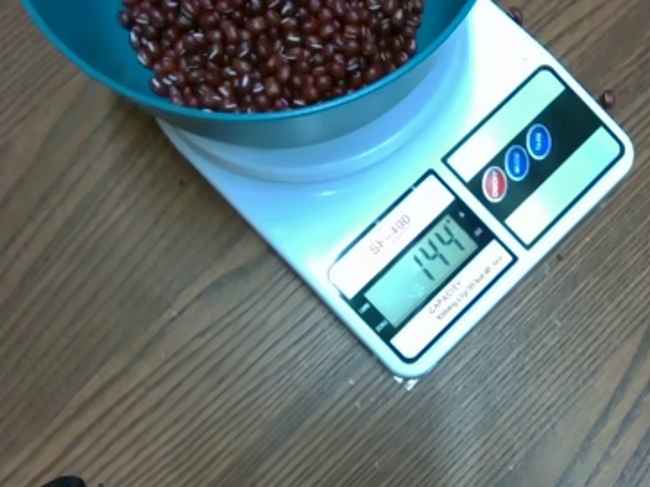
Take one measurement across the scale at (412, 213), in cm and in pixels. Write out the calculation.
True size ≈ 15.3 cm
Opposite edges: (283, 259), (524, 29)
Size in pixels = √((524 − 283)² + (259 − 29)²) = 333 px
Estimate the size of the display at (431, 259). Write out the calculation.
True size ≈ 5.1 cm
Opposite edges: (380, 311), (462, 229)
Size in pixels = √((462 − 380)² + (311 − 229)²) = 116 px
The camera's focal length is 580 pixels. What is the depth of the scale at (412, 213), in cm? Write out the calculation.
Depth = focal length × true size ÷ size in pixels = 580 × 15.3 ÷ 333 = 26.6 cm
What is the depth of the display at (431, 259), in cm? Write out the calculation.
Depth = focal length × true size ÷ size in pixels = 580 × 5.1 ÷ 116 = 25.5 cm
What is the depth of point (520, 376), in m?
0.26
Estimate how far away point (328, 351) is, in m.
0.27
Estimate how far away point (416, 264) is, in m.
0.25
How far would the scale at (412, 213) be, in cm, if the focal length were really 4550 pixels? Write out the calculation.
Depth = focal length × true size ÷ size in pixels = 4550 × 15.3 ÷ 333 = 209.1 cm
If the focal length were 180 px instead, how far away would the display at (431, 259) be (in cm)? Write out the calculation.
Depth = focal length × true size ÷ size in pixels = 180 × 5.1 ÷ 116 = 7.9 cm
